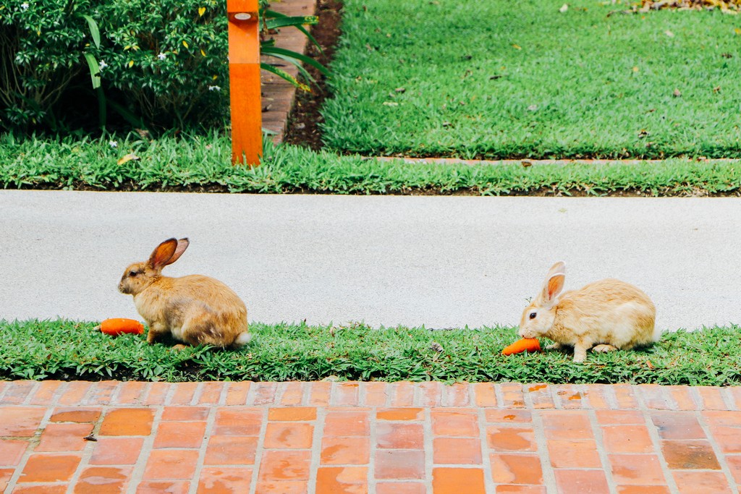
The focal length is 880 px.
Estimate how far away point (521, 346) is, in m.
4.262
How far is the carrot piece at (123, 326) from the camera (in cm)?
449.6
